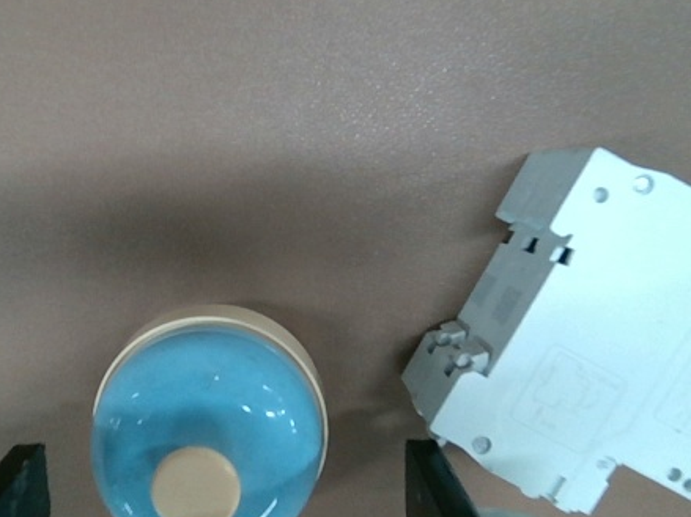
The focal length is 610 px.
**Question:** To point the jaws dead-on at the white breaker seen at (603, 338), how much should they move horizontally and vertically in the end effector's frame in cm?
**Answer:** right 8.5 centimeters / up 4.0 centimeters

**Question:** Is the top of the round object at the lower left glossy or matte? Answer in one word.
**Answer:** Glossy

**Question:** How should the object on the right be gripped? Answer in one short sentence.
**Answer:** Grip it firmly across its flat, parallel sides.

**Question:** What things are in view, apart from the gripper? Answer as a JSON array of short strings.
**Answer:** ["blue domed object with a beige rim and a round beige top", "white circuit breaker", "brown surface"]

